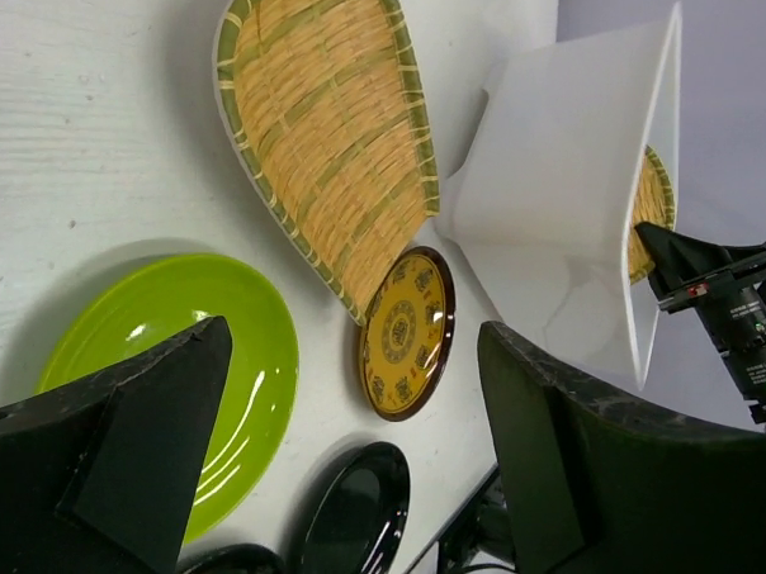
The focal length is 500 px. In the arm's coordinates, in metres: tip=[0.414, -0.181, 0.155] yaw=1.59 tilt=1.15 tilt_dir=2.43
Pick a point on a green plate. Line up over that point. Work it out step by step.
Green plate: at (174, 292)
Where the gripper would land: (129, 292)
Offset right in the picture ~ 0.025 m
Offset up in the picture ~ -0.003 m
Picture right, in the arm's axes = (cos(yaw), sin(yaw)) = (cos(1.59), sin(1.59)) = (-0.019, 1.000)
Picture up, in the arm's axes = (-sin(yaw), cos(yaw)) = (-1.000, -0.019)
Move = offset right * picture right + offset up * picture up = 0.025 * (-0.019, 1.000) + (-0.003) * (-1.000, -0.019) = (0.003, 0.025) m
Target = tip + move = (0.414, -0.181) + (0.003, 0.025) = (0.417, -0.156) m
Distance to move = sqrt(0.003**2 + 0.025**2) = 0.025 m
Lined up already (within 0.02 m)? 0.025 >= 0.02, so no
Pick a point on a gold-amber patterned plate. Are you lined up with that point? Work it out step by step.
Gold-amber patterned plate: at (406, 338)
Where the gripper would land: (129, 292)
Offset right in the picture ~ 0.259 m
Offset up in the picture ~ -0.080 m
Picture right, in the arm's axes = (cos(yaw), sin(yaw)) = (cos(1.59), sin(1.59)) = (-0.019, 1.000)
Picture up, in the arm's axes = (-sin(yaw), cos(yaw)) = (-1.000, -0.019)
Move = offset right * picture right + offset up * picture up = 0.259 * (-0.019, 1.000) + (-0.080) * (-1.000, -0.019) = (0.075, 0.261) m
Target = tip + move = (0.414, -0.181) + (0.075, 0.261) = (0.489, 0.080) m
Distance to move = sqrt(0.075**2 + 0.261**2) = 0.272 m
Lined up (within 0.02 m)? 0.272 >= 0.02, so no
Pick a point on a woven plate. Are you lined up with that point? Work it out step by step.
Woven plate: at (321, 98)
Where the gripper would land: (129, 292)
Offset right in the picture ~ 0.133 m
Offset up in the picture ~ 0.104 m
Picture right, in the arm's axes = (cos(yaw), sin(yaw)) = (cos(1.59), sin(1.59)) = (-0.019, 1.000)
Picture up, in the arm's axes = (-sin(yaw), cos(yaw)) = (-1.000, -0.019)
Move = offset right * picture right + offset up * picture up = 0.133 * (-0.019, 1.000) + 0.104 * (-1.000, -0.019) = (-0.107, 0.131) m
Target = tip + move = (0.414, -0.181) + (-0.107, 0.131) = (0.307, -0.050) m
Distance to move = sqrt((-0.107)**2 + 0.131**2) = 0.169 m
Lined up (within 0.02 m)? 0.169 >= 0.02, so no
